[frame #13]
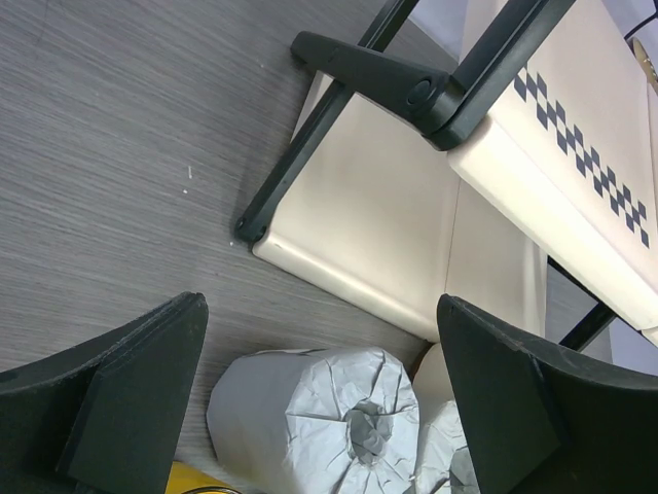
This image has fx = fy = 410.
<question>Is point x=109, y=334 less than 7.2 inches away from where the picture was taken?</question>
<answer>Yes.</answer>
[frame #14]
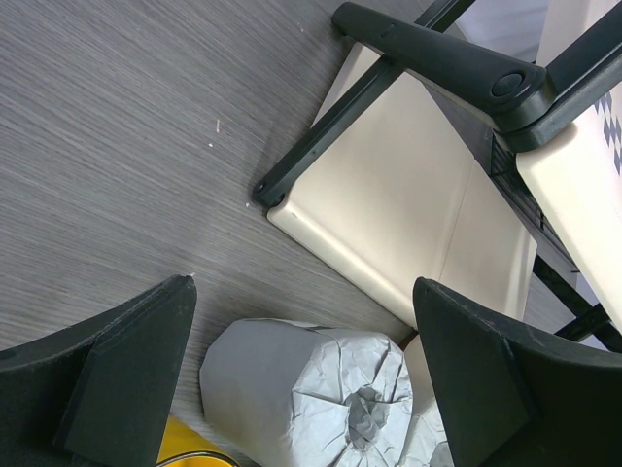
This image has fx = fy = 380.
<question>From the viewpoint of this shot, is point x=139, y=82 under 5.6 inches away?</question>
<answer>No.</answer>
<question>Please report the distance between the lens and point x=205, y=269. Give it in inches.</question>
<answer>11.3</answer>
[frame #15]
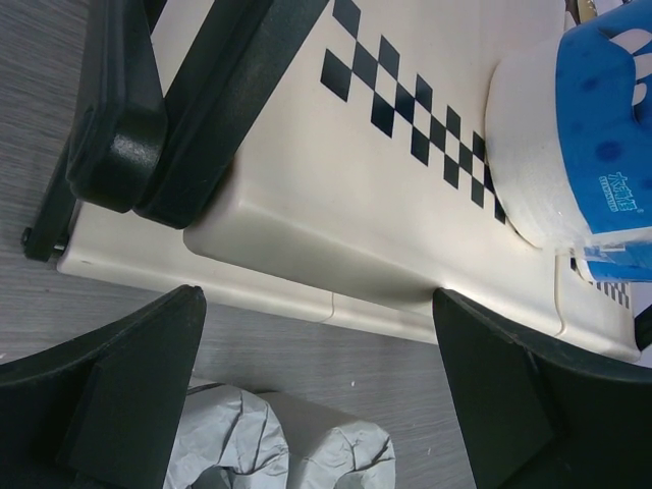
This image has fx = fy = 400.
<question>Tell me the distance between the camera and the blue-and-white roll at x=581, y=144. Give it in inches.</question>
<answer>6.5</answer>
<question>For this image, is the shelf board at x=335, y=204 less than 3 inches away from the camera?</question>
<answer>No.</answer>
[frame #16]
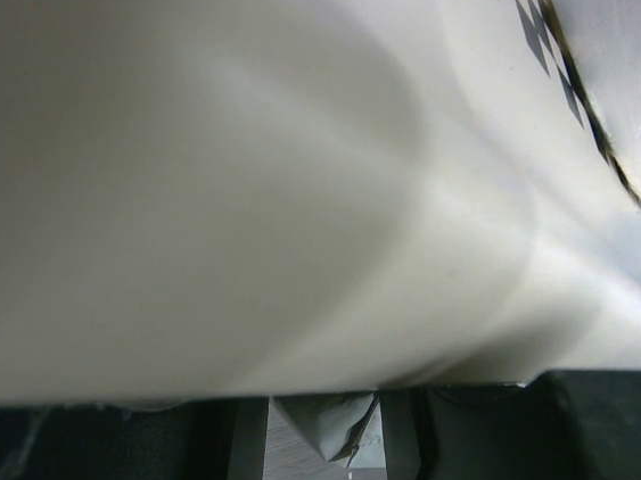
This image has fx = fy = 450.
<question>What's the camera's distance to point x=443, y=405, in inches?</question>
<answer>2.4</answer>
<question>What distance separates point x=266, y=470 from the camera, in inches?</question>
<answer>10.9</answer>
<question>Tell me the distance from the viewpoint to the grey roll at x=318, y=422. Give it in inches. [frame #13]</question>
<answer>8.7</answer>
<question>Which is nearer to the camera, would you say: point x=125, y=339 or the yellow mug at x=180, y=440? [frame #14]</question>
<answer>point x=125, y=339</answer>
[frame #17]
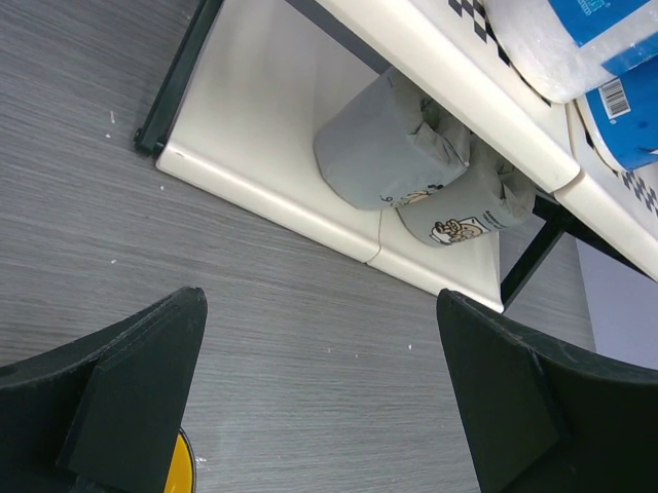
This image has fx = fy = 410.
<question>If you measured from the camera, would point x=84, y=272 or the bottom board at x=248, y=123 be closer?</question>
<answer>point x=84, y=272</answer>
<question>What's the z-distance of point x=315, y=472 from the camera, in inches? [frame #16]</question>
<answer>12.0</answer>
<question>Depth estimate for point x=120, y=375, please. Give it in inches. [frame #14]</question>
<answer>3.6</answer>
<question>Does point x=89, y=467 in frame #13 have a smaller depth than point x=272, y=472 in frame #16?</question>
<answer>Yes.</answer>
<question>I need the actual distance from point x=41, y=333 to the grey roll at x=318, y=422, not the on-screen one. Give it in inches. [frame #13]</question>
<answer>7.0</answer>
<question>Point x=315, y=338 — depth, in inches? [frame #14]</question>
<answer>8.8</answer>
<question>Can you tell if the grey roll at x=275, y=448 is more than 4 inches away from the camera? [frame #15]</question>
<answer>Yes.</answer>
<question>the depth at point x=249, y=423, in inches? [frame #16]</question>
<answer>3.9</answer>
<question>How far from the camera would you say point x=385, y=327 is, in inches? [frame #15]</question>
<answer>17.2</answer>
